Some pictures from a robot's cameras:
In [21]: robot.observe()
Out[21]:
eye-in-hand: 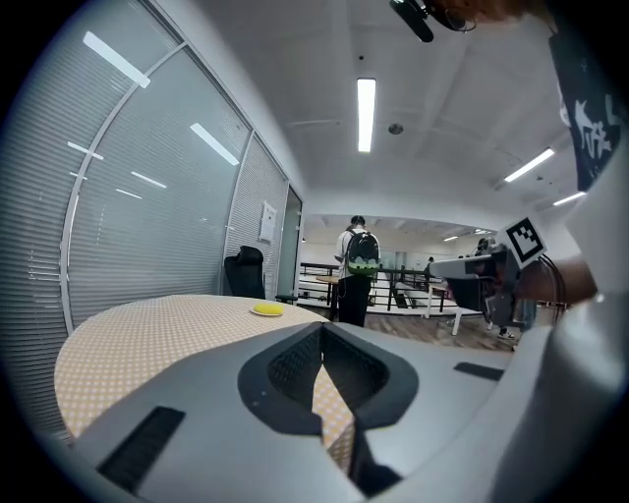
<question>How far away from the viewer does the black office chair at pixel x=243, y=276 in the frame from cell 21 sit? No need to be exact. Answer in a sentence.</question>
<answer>Relative to the camera, the black office chair at pixel x=243, y=276 in the frame from cell 21 sits at a depth of 126 cm.</answer>
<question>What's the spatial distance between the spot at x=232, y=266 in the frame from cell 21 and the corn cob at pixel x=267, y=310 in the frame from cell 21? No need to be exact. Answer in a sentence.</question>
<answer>As the crow flies, the spot at x=232, y=266 in the frame from cell 21 to the corn cob at pixel x=267, y=310 in the frame from cell 21 is 68 cm.</answer>
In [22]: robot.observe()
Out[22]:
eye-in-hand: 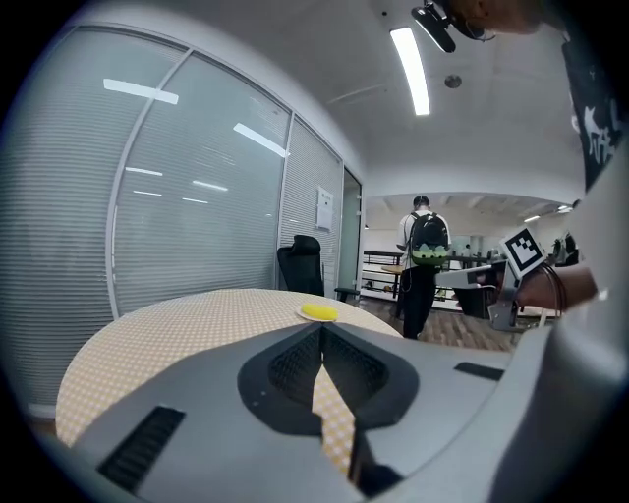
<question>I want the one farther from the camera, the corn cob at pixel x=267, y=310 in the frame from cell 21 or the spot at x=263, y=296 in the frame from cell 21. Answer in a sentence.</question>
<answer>Between the corn cob at pixel x=267, y=310 in the frame from cell 21 and the spot at x=263, y=296 in the frame from cell 21, the more distant from the lens is the spot at x=263, y=296 in the frame from cell 21.</answer>
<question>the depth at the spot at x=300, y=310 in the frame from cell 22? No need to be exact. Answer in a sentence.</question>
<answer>Along the camera's viewing axis, the spot at x=300, y=310 in the frame from cell 22 is 59 cm out.</answer>
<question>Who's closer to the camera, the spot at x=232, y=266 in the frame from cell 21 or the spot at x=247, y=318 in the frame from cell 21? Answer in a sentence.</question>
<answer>Depth-wise, of the spot at x=232, y=266 in the frame from cell 21 and the spot at x=247, y=318 in the frame from cell 21, the nearer is the spot at x=247, y=318 in the frame from cell 21.</answer>
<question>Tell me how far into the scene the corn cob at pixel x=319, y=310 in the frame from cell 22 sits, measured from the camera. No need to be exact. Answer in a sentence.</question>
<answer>Measured from the camera, the corn cob at pixel x=319, y=310 in the frame from cell 22 is 55 cm away.</answer>
